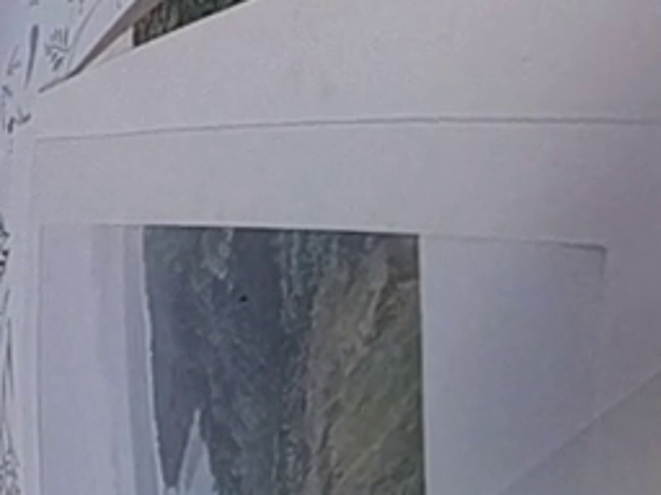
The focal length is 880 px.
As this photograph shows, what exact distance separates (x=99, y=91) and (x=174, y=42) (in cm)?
5.7

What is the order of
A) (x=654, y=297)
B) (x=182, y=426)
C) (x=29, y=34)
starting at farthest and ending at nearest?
(x=29, y=34)
(x=182, y=426)
(x=654, y=297)

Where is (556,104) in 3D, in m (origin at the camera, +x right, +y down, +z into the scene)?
(0.031, -0.020, 0.119)

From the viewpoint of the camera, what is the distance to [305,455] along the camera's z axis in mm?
166

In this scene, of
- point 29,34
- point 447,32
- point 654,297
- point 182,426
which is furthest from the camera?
point 29,34

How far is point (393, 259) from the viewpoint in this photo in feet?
0.481

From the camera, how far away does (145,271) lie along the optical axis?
0.767ft

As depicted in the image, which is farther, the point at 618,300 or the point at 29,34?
the point at 29,34

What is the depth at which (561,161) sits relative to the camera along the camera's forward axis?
0.118 metres

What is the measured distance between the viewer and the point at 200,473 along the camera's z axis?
0.677 feet

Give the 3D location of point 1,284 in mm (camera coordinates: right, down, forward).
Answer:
(-150, 13, 385)

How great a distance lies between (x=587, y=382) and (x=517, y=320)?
0.050 feet

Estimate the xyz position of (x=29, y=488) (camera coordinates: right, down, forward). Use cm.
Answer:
(-12.7, 9.3, 34.2)

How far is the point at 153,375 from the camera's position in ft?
0.750

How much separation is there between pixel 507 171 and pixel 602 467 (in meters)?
0.045

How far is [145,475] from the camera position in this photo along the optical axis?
9.21 inches

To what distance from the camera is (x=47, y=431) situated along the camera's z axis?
1.026ft

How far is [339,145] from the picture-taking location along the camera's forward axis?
0.530 feet

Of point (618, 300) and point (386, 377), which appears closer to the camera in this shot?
point (618, 300)

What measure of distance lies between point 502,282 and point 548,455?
0.026 meters

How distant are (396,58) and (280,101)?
0.037m

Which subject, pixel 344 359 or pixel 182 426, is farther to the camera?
pixel 182 426

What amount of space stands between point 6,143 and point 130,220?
0.175 meters
